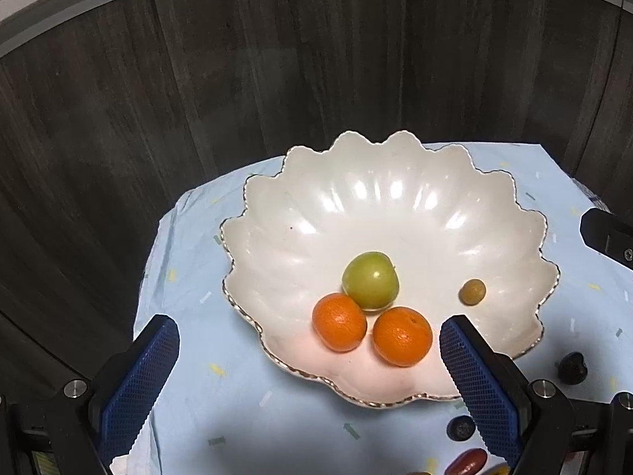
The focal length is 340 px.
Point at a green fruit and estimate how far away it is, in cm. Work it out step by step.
Pixel: (370, 279)
Endpoints: (351, 260), (394, 301)
Size in pixels = sqrt((394 - 351)^2 + (301 - 260)^2) = 59 px
Real size: about 4.7 cm
Distance = focal length * real size / size in pixels = 340 * 4.7 / 59 = 27.1 cm
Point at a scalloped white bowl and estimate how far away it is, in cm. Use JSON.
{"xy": [386, 202], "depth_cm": 36.2}
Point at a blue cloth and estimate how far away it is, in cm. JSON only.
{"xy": [258, 457], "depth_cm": 20.5}
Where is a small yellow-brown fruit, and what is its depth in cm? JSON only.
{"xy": [473, 292], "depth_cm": 26.5}
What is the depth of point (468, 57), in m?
0.49
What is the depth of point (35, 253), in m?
0.35
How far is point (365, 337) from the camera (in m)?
0.26
